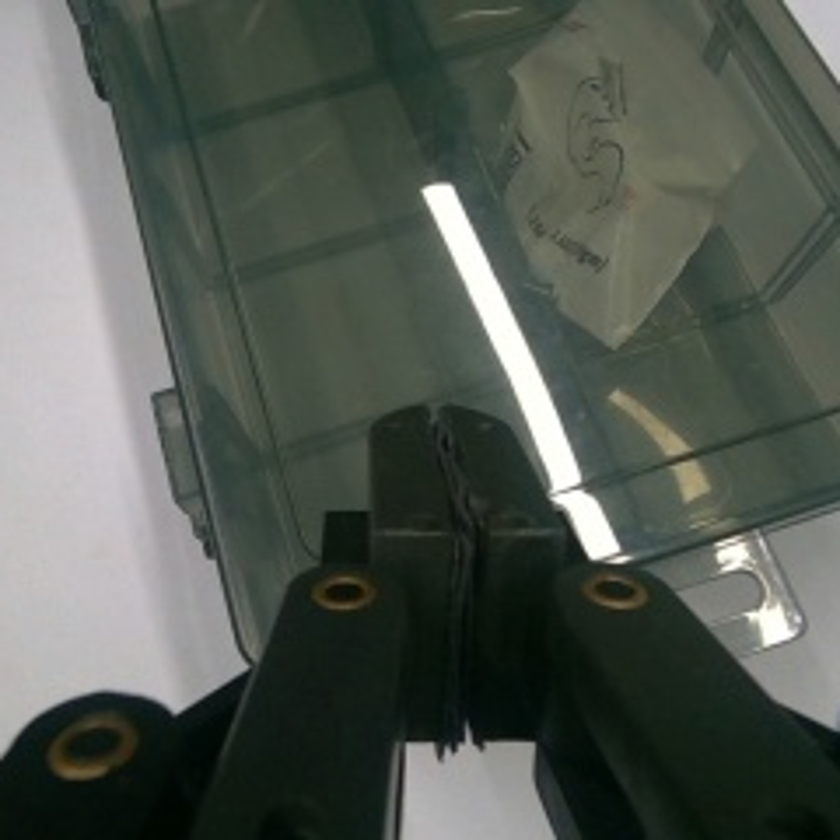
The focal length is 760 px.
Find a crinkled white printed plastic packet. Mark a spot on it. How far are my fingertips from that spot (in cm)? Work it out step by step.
Where the fingertips would meet: pixel (430, 464), depth ≈ 11.2 cm
Crinkled white printed plastic packet: pixel (631, 141), depth ≈ 17.9 cm
Forward = object depth - fingertip depth = 17.9 - 11.2 = 6.7 cm
Right of the fingertips ≈ 5.3 cm
Down from the fingertips ≈ -7.2 cm
Distance = sqrt(forward^2 + right^2 + down^2) = sqrt(6.7^2 + 5.3^2 + (-7.2)^2) = 11.2 cm
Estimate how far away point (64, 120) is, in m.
0.211
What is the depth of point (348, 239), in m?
0.191
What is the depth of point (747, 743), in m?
0.052
